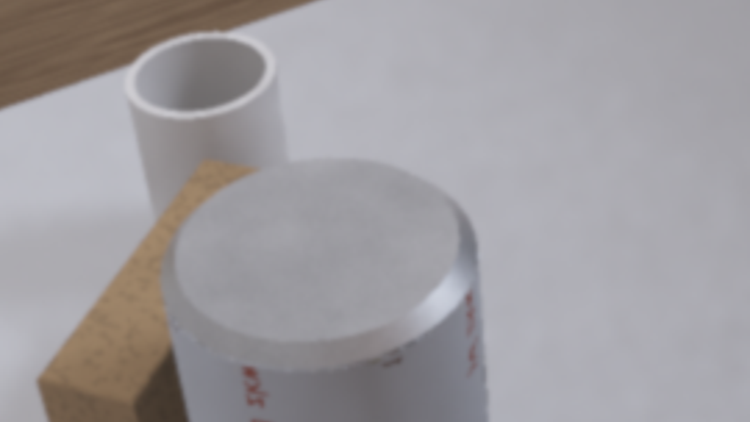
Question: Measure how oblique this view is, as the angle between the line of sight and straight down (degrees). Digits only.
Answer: 52

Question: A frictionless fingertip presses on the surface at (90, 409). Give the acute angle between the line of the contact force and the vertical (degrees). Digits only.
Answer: 90

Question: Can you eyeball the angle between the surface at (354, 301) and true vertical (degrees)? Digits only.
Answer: 90

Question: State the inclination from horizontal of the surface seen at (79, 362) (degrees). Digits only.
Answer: 0

